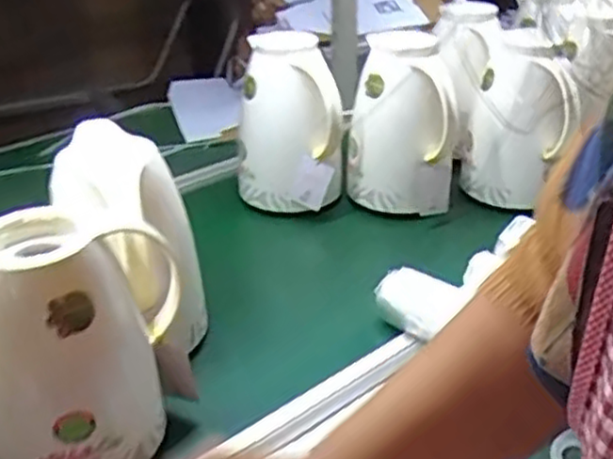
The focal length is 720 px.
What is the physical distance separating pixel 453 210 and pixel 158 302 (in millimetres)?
532

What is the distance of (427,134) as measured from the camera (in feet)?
3.488

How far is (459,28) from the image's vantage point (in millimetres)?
1156

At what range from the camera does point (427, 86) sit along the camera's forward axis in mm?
1048

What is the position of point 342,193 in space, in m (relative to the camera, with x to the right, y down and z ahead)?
(0.056, -0.057, 1.140)

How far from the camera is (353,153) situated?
111.2 cm

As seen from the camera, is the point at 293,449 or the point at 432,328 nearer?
the point at 293,449

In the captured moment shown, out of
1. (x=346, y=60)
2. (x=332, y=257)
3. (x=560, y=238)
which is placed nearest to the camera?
(x=560, y=238)

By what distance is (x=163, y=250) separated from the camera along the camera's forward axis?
70.0 cm

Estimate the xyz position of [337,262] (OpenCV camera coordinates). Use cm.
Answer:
(4.3, 4.7, 100.8)

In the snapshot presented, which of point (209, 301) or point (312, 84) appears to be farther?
point (312, 84)

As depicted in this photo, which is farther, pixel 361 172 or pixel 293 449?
pixel 361 172

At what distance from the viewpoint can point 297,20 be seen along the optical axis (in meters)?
1.521

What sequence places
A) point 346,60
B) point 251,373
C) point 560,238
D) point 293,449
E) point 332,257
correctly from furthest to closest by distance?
point 346,60
point 332,257
point 251,373
point 293,449
point 560,238

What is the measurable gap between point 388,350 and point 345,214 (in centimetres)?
34.1

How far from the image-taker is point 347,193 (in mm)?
1142

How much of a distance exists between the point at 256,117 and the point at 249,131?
25mm

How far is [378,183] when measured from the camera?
1095 millimetres

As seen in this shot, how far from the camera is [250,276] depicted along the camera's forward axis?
3.048 feet

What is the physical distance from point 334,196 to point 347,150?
7.4 centimetres

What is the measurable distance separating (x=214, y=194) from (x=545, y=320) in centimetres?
84.2

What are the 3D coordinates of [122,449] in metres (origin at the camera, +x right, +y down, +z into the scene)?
(-0.163, 0.195, 0.646)

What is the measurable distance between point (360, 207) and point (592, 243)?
84.3 centimetres
